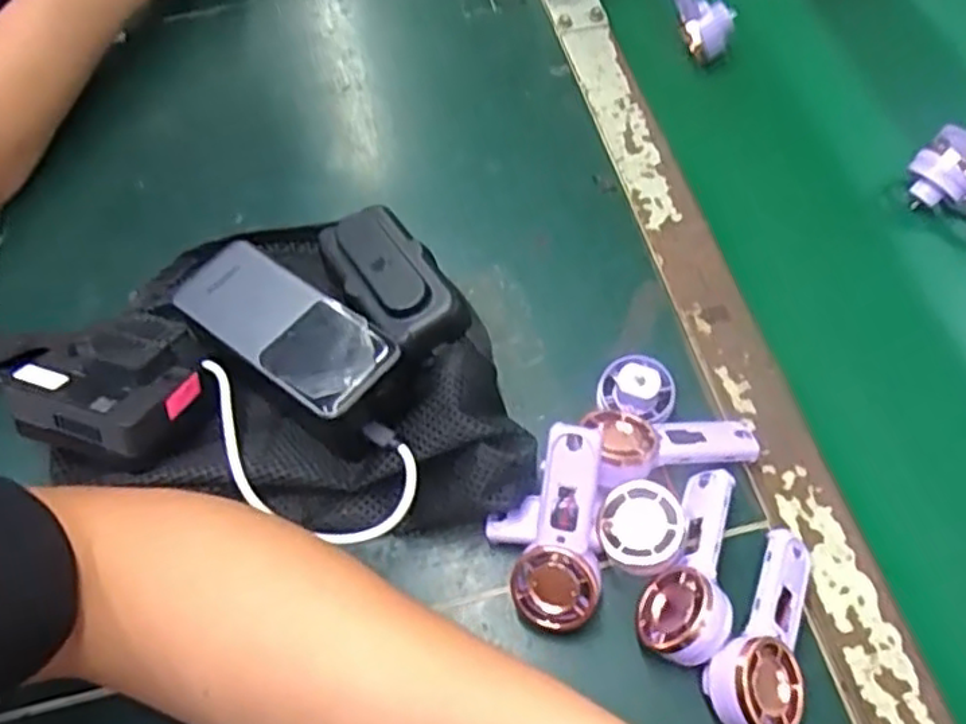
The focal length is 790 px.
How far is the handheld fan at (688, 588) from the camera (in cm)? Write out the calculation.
Endpoints: (691, 476), (687, 667)
Real size ≈ 9.0 cm
Apparent size = √((691 - 687)² + (667 - 476)²) = 191 px
Depth = focal length · real size / apparent size = 790 · 9.0 / 191 = 37.2 cm
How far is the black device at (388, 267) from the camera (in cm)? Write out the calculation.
Endpoints: (347, 215), (425, 333)
Real size ≈ 7.8 cm
Apparent size = √((425 - 347)² + (333 - 215)²) = 141 px
Depth = focal length · real size / apparent size = 790 · 7.8 / 141 = 43.7 cm
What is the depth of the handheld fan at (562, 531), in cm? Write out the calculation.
Endpoints: (556, 424), (556, 633)
Real size ≈ 9.7 cm
Apparent size = 633 - 424 = 209 px
Depth = focal length · real size / apparent size = 790 · 9.7 / 209 = 36.7 cm
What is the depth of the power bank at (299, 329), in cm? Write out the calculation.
Endpoints: (206, 262), (370, 388)
Real size ≈ 10.6 cm
Apparent size = √((370 - 206)² + (388 - 262)²) = 207 px
Depth = focal length · real size / apparent size = 790 · 10.6 / 207 = 40.5 cm
